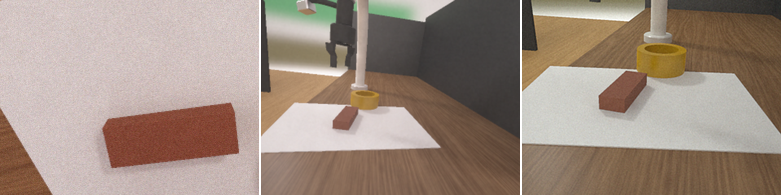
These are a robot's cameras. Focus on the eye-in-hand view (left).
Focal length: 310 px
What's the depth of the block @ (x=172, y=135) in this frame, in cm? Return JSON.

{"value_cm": 28.8}

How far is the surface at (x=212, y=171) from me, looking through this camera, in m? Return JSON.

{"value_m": 0.320}

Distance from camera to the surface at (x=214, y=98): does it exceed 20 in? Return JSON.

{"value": false}

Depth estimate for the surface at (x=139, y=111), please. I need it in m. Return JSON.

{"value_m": 0.312}

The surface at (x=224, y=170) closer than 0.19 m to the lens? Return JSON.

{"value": false}

